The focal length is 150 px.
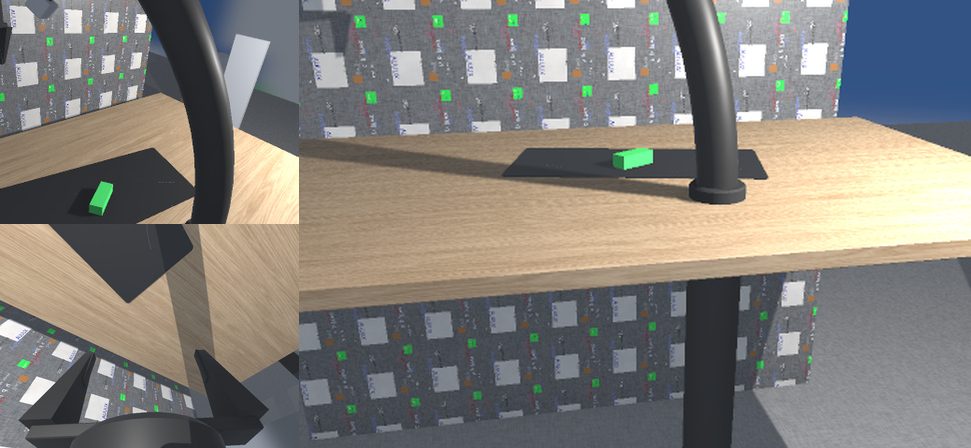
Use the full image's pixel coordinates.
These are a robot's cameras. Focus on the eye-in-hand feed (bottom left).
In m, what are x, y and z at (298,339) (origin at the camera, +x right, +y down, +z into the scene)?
(0.567, 0.013, 0.553)

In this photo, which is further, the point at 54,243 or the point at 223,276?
the point at 223,276

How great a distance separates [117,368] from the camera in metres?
0.68

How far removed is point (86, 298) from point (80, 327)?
0.345 ft

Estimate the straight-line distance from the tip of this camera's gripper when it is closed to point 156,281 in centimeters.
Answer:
31.4

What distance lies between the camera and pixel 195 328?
0.49m

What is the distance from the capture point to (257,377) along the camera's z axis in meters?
2.22

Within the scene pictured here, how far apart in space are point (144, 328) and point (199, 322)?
18.5cm

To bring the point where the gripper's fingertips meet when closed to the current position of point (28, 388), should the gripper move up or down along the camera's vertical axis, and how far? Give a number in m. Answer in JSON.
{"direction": "down", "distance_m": 0.134}

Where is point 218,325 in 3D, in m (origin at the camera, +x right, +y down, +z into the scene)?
(0.231, -0.037, 0.490)

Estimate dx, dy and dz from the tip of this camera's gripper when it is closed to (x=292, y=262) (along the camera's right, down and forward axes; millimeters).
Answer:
(384, -210, 260)

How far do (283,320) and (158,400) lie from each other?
1.939 feet

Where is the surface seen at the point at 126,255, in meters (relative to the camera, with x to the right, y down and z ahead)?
(-0.056, -0.195, 0.350)

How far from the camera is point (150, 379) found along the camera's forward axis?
30.38 inches

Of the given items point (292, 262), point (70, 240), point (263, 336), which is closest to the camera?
point (70, 240)

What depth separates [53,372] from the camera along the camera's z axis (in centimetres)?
48.4

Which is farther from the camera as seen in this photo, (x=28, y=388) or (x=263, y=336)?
(x=263, y=336)

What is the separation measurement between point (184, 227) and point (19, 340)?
0.60 m

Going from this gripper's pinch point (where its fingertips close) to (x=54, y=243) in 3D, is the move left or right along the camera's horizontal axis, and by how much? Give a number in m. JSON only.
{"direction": "left", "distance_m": 0.211}

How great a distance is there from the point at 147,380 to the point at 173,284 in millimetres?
517

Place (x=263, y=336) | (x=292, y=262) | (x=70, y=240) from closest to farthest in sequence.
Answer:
1. (x=70, y=240)
2. (x=292, y=262)
3. (x=263, y=336)

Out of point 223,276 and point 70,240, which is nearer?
point 70,240

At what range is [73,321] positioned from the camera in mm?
449

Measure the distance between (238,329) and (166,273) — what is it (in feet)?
1.07

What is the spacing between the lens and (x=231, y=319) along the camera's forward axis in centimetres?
48.0

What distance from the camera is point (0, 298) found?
0.40 meters

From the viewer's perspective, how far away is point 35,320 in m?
0.57
